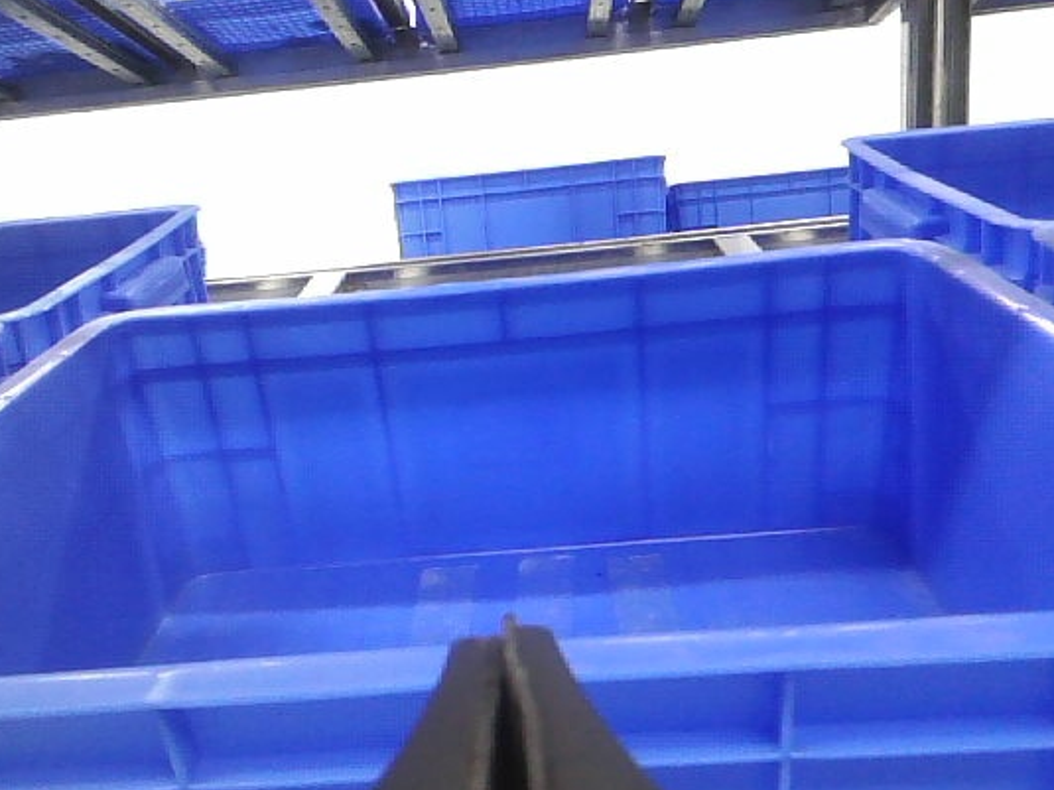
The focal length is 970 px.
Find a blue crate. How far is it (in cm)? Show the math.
Position in the image: (611, 197)
Endpoints: (399, 221), (665, 194)
Size in pixels = √((665 - 399)² + (221 - 194)²) = 267 px
Physical size ≈ 41.4 cm
Distance from the camera = focal length × physical size / size in pixels = 970 × 41.4 / 267 = 150.4 cm
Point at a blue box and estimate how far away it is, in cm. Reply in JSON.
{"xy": [798, 493], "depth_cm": 53.4}
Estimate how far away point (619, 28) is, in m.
2.002
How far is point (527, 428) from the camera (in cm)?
52.3
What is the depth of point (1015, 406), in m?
0.385
